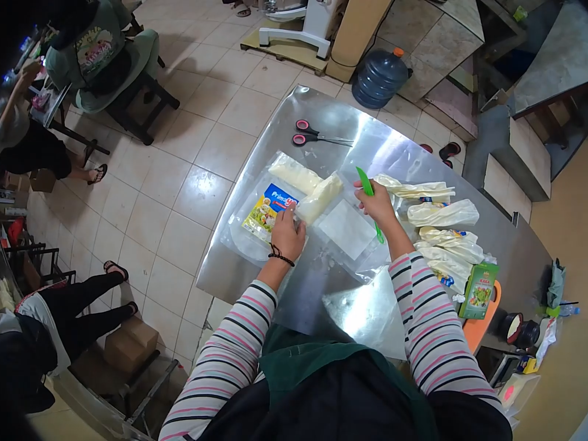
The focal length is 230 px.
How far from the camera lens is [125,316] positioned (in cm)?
108.9

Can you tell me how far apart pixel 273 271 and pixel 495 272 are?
27.33 inches

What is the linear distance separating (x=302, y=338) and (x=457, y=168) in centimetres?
155.4

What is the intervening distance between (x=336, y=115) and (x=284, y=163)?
0.20 metres

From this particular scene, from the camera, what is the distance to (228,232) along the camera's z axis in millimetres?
497

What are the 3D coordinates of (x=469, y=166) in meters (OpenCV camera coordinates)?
(1.226, -0.400, 1.205)

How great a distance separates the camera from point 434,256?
50.6 cm

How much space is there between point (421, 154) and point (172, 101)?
4.493 feet

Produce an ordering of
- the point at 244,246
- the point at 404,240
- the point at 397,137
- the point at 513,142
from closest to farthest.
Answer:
the point at 404,240, the point at 244,246, the point at 397,137, the point at 513,142

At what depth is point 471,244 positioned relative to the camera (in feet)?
1.69

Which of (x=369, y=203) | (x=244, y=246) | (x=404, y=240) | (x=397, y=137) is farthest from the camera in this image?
(x=397, y=137)

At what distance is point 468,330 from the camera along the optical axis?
0.52 metres

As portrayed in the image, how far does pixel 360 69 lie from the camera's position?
1072mm

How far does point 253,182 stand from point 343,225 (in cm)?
23.2

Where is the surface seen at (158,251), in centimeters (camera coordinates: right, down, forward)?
(-82.2, 17.8, 117.8)

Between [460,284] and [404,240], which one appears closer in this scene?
[404,240]

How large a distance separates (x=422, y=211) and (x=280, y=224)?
34.7cm

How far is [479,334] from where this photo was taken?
51.2cm

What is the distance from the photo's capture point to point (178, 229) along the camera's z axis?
1.21 meters

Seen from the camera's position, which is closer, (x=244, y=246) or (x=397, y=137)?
(x=244, y=246)

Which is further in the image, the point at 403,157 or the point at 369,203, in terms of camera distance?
the point at 403,157

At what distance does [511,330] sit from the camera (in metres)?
0.49

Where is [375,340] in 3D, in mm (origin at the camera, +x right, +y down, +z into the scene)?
(214, 321, 516)
